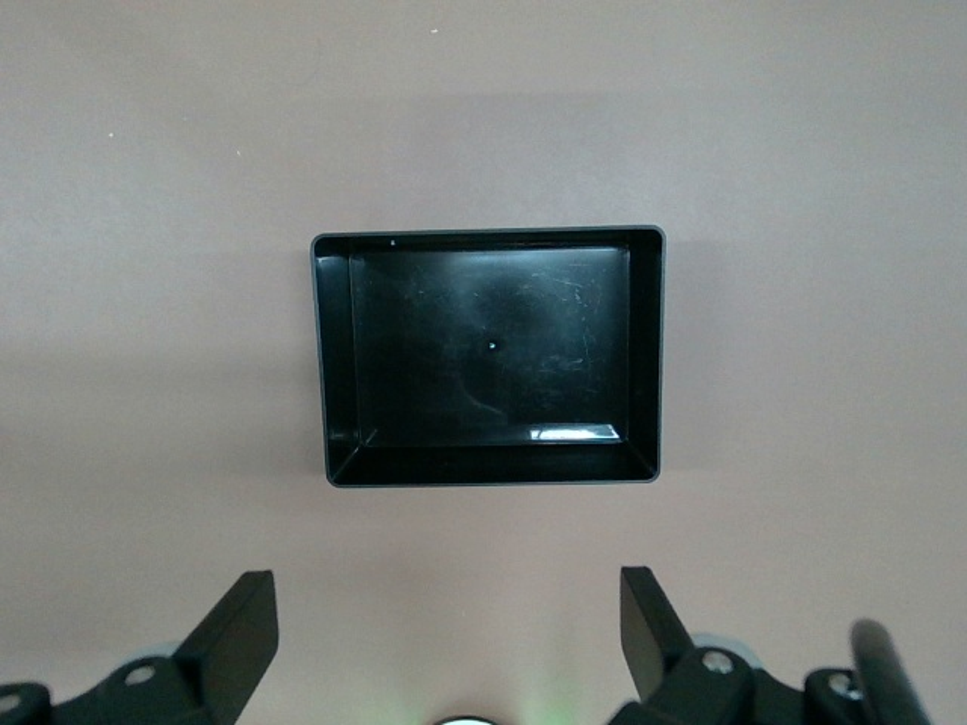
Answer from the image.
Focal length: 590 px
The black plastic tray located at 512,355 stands 0.07 m high.
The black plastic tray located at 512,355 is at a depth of 0.64 m.
